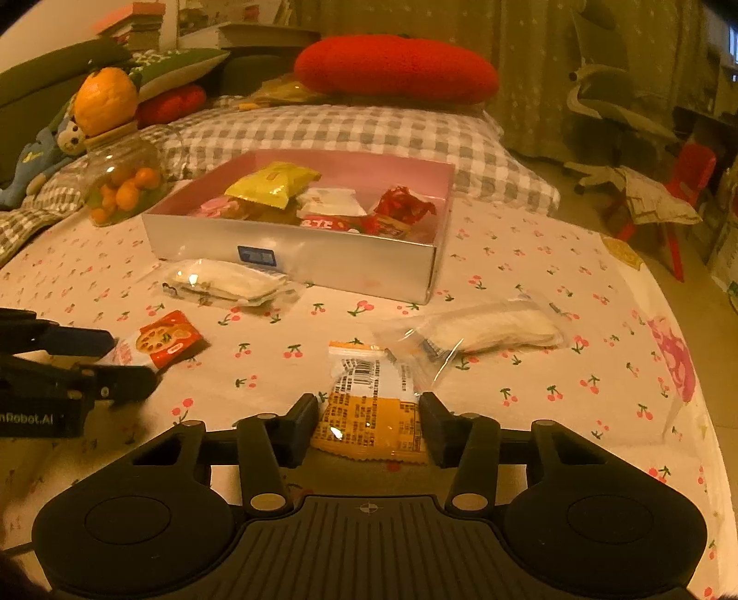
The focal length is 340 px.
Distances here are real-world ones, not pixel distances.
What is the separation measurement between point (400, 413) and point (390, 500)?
77mm

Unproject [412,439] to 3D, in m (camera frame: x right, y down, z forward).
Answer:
(0.017, 0.049, 0.132)

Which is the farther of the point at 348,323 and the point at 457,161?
the point at 457,161

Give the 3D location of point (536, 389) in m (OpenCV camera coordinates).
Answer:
(0.095, 0.041, 0.178)

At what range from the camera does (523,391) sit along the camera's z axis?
0.582 feet

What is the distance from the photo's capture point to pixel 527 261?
0.921 ft

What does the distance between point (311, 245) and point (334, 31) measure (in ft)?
6.97

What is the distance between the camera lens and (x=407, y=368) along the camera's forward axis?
6.00 inches

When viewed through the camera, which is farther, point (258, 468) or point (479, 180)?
point (479, 180)

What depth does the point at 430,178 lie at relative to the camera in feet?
1.18

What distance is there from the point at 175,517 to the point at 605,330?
0.27 m

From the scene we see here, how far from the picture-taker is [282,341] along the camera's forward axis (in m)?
0.20

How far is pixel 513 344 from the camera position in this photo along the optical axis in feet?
0.64

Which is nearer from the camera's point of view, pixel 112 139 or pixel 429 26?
pixel 112 139

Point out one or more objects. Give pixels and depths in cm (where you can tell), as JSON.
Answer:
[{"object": "orange-and-white packet", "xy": [369, 406], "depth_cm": 13.6}, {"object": "pink sticker", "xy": [673, 360]}]

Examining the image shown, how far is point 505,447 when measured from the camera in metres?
0.08

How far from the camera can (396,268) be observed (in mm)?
218

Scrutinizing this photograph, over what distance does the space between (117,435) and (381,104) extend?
1.854 ft
